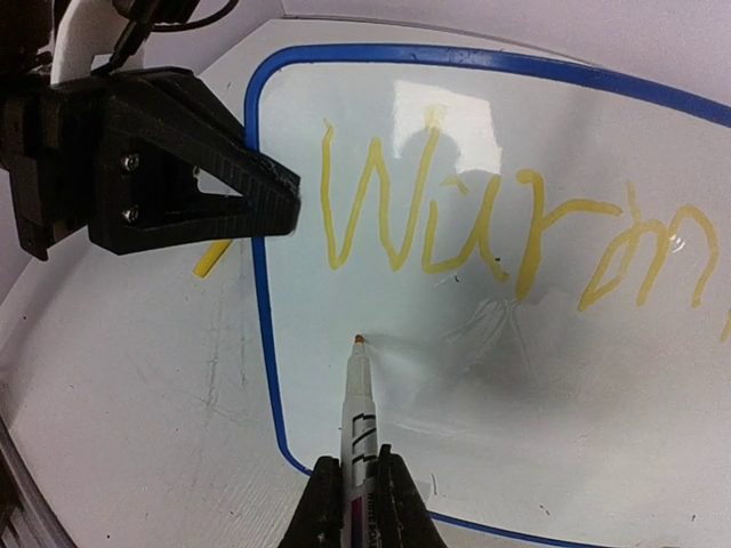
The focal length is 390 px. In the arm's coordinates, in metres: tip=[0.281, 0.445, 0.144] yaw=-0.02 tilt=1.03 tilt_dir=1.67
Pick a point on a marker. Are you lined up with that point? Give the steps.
Marker: at (359, 440)
Where the gripper would land if lowered straight down: (408, 481)
Gap right in the image ≈ -0.001 m
Gap up in the image ≈ 0.008 m
Image right, in the arm's axes = (cos(yaw), sin(yaw)) = (cos(-0.02), sin(-0.02)) = (1.000, -0.020)
Image up, in the arm's axes = (-sin(yaw), cos(yaw)) = (0.020, 1.000)
Move = gap right * image right + gap up * image up = -0.001 * (1.000, -0.020) + 0.008 * (0.020, 1.000) = (-0.001, 0.008) m
New position = tip + move = (0.281, 0.445) + (-0.001, 0.008) = (0.280, 0.453) m
Distance to move = sqrt((-0.001)^2 + 0.008^2) = 0.008 m
Lined up (within 0.02 m)? 0.008 < 0.02, so yes
